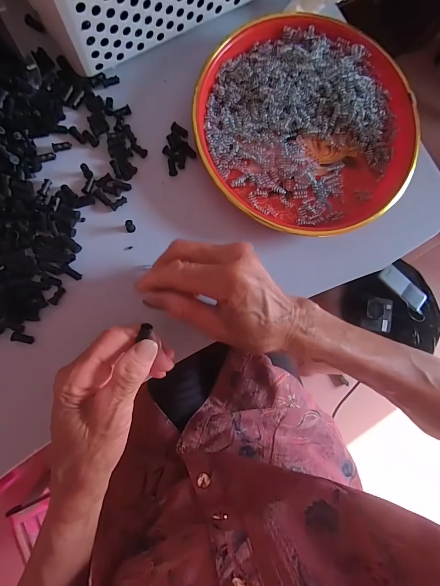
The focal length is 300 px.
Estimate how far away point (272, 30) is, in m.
0.29
